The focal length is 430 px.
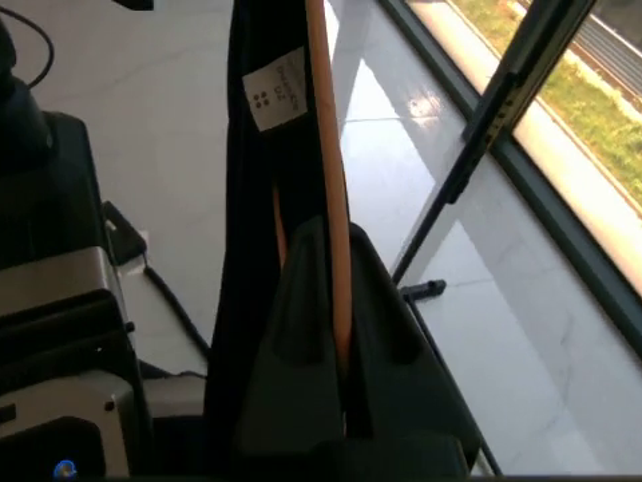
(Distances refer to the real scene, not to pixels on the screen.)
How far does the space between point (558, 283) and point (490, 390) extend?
1.091 feet

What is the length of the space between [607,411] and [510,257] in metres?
0.385

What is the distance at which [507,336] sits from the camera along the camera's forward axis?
1007mm

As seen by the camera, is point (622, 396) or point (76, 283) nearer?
point (76, 283)

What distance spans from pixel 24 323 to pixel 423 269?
0.932 meters

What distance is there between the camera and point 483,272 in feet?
3.602

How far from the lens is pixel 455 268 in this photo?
110.5cm

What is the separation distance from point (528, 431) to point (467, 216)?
543 millimetres

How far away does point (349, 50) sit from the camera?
1628mm

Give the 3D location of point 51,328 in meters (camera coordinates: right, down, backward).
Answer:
(-0.200, 0.065, -0.304)

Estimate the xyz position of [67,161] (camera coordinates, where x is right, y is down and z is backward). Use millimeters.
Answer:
(-239, -75, -388)

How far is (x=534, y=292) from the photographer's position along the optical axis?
42.08 inches

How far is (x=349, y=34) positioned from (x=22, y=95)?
5.056 ft

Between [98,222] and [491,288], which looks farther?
[491,288]

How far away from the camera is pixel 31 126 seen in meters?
0.370

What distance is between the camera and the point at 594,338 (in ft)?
3.294

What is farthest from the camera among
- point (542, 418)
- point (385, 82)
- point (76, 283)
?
point (385, 82)

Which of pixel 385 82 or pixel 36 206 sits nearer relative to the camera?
pixel 36 206

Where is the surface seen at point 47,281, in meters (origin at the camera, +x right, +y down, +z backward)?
(-0.210, 0.031, -0.315)

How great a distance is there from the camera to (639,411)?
920mm

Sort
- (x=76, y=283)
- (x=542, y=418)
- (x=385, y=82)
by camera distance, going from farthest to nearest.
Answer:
1. (x=385, y=82)
2. (x=542, y=418)
3. (x=76, y=283)

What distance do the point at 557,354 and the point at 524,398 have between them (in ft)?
0.437

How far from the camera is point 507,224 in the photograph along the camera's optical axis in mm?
1179
